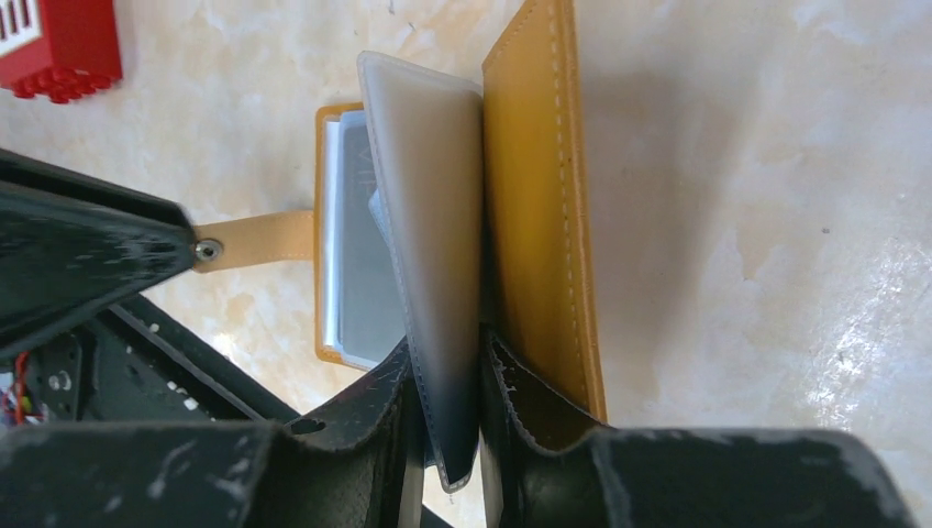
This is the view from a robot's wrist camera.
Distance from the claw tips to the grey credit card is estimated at 2 inches.
